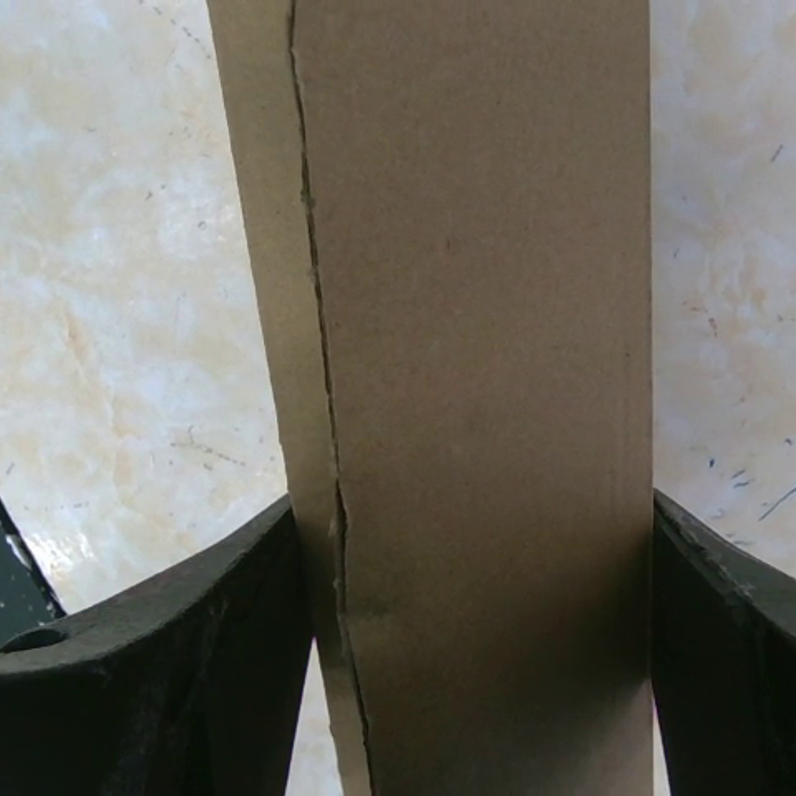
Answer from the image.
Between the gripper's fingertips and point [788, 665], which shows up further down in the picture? Point [788, 665] is further down in the picture.
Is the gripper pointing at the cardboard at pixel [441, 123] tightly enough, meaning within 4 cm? No.
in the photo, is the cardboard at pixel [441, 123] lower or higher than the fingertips The cardboard at pixel [441, 123] is higher in the photo.
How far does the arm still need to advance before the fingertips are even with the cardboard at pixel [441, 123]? 0.7 cm more.
